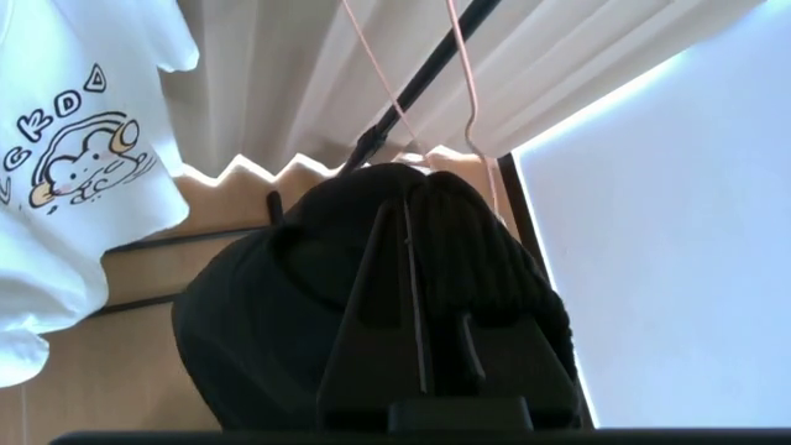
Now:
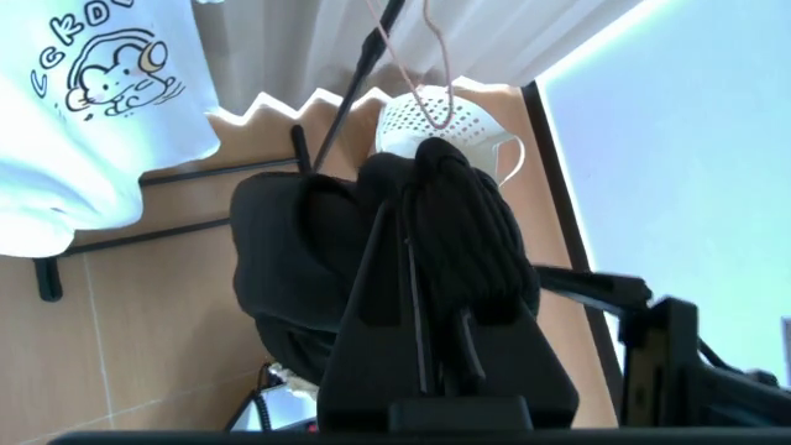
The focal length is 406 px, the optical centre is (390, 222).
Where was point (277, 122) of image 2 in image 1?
[253, 186]
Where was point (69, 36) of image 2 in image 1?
[37, 132]
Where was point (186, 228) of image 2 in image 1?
[145, 300]
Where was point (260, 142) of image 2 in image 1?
[233, 207]
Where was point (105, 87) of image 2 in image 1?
[73, 176]
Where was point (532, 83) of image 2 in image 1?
[508, 155]
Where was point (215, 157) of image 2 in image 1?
[184, 224]
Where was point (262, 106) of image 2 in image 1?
[238, 169]
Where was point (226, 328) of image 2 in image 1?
[183, 415]
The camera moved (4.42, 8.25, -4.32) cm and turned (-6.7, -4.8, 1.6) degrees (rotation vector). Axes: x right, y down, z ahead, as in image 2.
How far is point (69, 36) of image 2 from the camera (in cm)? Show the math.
Same point in image 1: (37, 132)
Lens distortion: small
Without the rotation = (37, 132) rotated by (6.7, 4.8, -1.6) degrees = (80, 98)
Parallax in y = 98 - 36 = 62 px
Pixels from centre = 98 - 222 = -124 px
Depth = (focal length * move down - pixels from centre * move ahead) / parallax = (406 * 8.25 - (-124) * (-4.32)) / 62 = (3349.5 - 535.68) / 62 = 2813.82 / 62 = 45.4 cm
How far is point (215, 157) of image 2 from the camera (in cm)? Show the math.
Same point in image 1: (184, 224)
Lens distortion: small
Without the rotation = (184, 224) rotated by (6.7, 4.8, -1.6) degrees = (224, 182)
Parallax in y = 182 - 157 = 25 px
Pixels from centre = 182 - 222 = -40 px
Depth = (focal length * move down - pixels from centre * move ahead) / parallax = (406 * 8.25 - (-40) * (-4.32)) / 25 = (3349.5 - 172.8) / 25 = 3176.7 / 25 = 127.1 cm
